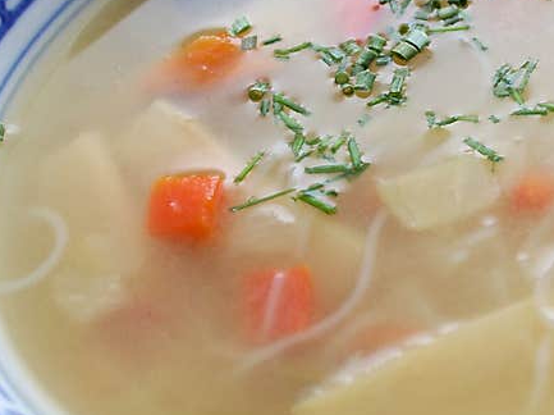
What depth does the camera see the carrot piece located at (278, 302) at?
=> about 24.9 centimetres
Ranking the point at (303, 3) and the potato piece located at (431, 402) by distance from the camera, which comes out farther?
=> the point at (303, 3)
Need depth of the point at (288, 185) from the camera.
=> about 26.0 centimetres
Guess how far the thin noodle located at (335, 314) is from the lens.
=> about 24.8 centimetres
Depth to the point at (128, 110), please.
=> about 27.6 centimetres
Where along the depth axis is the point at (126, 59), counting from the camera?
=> about 28.6 centimetres
